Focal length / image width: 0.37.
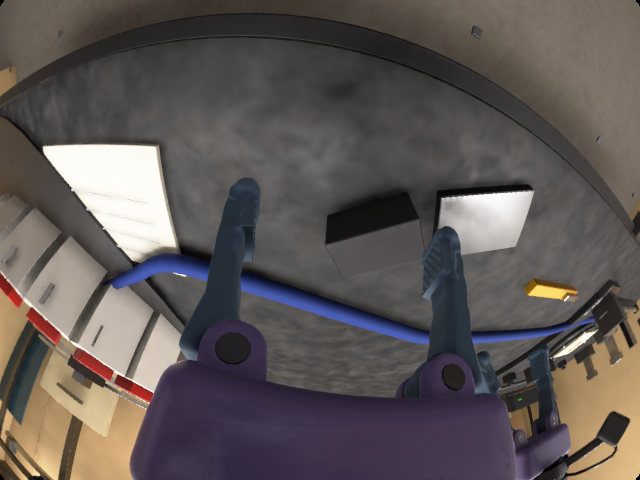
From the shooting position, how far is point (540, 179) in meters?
0.195

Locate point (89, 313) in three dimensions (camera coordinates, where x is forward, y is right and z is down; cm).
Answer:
(29.7, -45.3, 14.4)

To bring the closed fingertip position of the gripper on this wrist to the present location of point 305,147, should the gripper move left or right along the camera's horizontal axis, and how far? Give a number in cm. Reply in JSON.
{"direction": "left", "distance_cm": 2.9}

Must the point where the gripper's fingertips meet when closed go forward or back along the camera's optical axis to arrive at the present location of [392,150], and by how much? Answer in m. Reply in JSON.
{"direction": "forward", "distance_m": 0.070}

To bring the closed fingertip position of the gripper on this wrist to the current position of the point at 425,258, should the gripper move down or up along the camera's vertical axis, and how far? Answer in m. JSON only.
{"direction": "down", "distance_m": 0.022}

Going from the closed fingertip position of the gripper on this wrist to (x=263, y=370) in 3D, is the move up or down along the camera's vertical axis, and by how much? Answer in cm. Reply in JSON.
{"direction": "down", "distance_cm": 4.2}

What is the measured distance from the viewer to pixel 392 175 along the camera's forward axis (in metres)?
0.221

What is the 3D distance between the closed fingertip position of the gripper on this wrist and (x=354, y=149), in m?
0.104

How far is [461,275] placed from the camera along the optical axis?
0.101 metres

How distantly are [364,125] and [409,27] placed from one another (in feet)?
2.814

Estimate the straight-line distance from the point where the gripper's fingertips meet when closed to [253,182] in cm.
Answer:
5.6

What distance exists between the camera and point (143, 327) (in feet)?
1.291

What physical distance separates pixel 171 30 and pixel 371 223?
0.259 m

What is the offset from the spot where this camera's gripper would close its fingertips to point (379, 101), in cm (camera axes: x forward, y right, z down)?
(4.2, 3.5, -10.7)

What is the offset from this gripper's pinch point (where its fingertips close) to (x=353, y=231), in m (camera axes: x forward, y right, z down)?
(0.083, 0.015, 0.003)

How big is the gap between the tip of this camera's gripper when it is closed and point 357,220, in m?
0.095

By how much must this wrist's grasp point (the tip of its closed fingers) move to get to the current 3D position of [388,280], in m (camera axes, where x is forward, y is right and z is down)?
(0.189, 0.080, 0.068)

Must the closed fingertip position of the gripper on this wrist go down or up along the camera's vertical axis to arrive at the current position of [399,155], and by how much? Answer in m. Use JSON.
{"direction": "up", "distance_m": 0.069}

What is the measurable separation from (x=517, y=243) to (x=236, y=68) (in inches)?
15.78

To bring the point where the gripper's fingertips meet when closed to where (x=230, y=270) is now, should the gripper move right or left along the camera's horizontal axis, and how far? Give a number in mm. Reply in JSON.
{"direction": "left", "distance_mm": 46}
